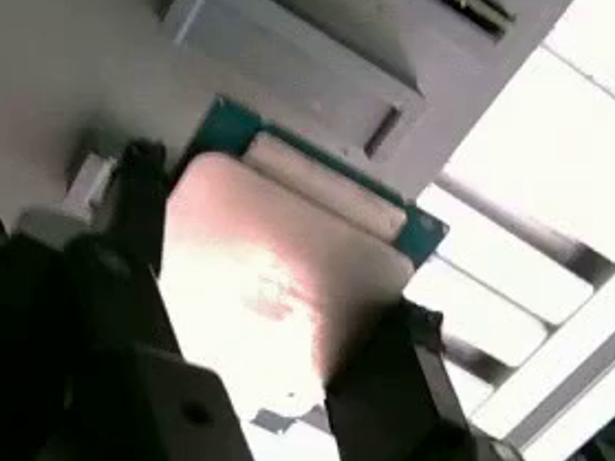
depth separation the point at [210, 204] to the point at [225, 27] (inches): 2.0
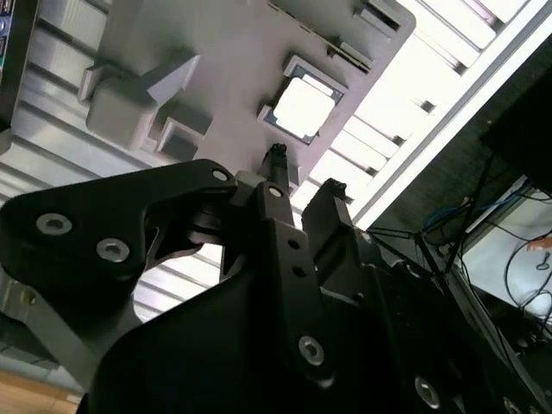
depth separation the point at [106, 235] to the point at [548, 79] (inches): 38.9
